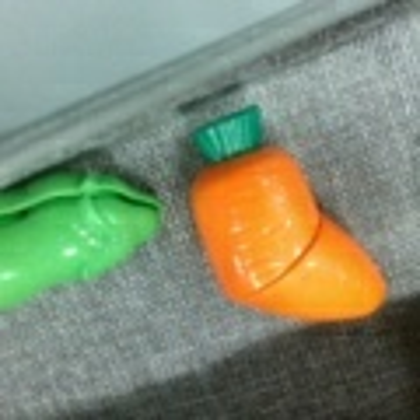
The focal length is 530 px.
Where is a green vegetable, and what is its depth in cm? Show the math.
Pixel: (71, 232)
Endpoints: (51, 176), (88, 278)
Apparent size = √((88 - 51)² + (278 - 176)²) = 109 px
Actual size ≈ 3.0 cm
Distance from the camera = focal length · actual size / apparent size = 530 · 3.0 / 109 = 14.6 cm
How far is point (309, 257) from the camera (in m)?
0.144
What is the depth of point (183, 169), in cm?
16.7
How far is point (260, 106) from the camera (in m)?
0.163
